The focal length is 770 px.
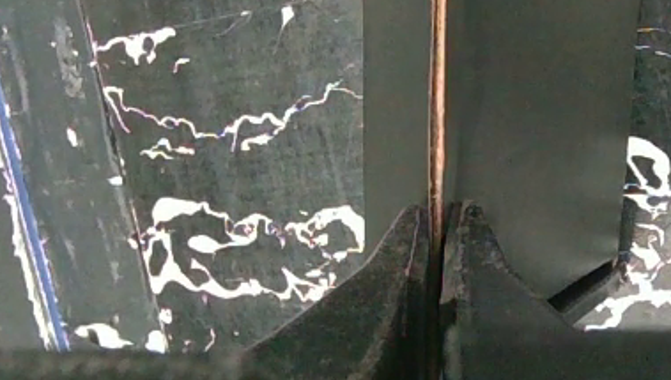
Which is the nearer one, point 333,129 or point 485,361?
point 485,361

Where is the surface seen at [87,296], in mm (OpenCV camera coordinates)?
(-105, 45, 363)

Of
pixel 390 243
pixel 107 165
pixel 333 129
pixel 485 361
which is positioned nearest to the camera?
pixel 485 361

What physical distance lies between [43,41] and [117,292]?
109 mm

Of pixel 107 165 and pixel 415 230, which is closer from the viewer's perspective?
pixel 415 230

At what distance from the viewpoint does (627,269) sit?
0.212m

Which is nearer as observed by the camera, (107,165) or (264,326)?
(264,326)

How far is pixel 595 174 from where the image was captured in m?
0.190

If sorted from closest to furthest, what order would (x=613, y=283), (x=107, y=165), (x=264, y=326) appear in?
1. (x=613, y=283)
2. (x=264, y=326)
3. (x=107, y=165)

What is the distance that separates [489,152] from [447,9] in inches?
1.42

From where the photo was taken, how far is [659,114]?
195 millimetres

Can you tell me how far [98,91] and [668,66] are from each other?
0.735 feet

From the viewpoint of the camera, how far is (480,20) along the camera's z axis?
0.456 feet

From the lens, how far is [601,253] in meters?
0.203

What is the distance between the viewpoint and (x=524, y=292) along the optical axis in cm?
9.5

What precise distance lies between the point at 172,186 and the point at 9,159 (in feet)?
0.326

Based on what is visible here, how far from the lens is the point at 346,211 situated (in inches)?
10.48

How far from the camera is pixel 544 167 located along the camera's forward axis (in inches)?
6.68

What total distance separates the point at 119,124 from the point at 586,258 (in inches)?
7.82

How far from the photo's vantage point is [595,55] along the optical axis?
176mm

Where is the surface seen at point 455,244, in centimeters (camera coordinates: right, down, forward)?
(1.9, 0.8, 11.7)

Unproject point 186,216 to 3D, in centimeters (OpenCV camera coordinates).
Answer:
(-5.5, 1.0, 31.2)
